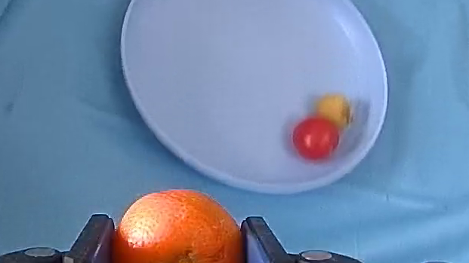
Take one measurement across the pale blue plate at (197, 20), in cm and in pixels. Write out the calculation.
Physical span ≈ 19.5 cm
Opposite edges: (125, 14), (382, 126)
Span in pixels = √((382 - 125)² + (126 - 14)²) = 280 px
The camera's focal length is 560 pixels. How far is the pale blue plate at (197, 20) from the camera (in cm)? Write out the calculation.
Depth = focal length · physical span / span in pixels = 560 · 19.5 / 280 = 39.0 cm
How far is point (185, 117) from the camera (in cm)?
37.0
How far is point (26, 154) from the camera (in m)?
0.341
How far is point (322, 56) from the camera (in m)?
0.412
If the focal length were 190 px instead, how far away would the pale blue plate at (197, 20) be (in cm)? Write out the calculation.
Depth = focal length · physical span / span in pixels = 190 · 19.5 / 280 = 13.2 cm
